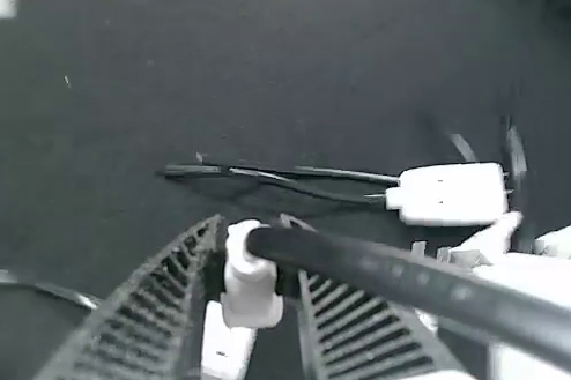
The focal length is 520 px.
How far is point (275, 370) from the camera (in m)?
0.231
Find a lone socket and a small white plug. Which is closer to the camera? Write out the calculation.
Lone socket: pixel (227, 354), depth ≈ 21.9 cm
Small white plug: pixel (249, 285), depth ≈ 11.7 cm
Comparison: 11.7 < 21.9
Closer: small white plug
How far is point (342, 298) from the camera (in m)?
0.099
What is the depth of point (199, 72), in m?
0.367
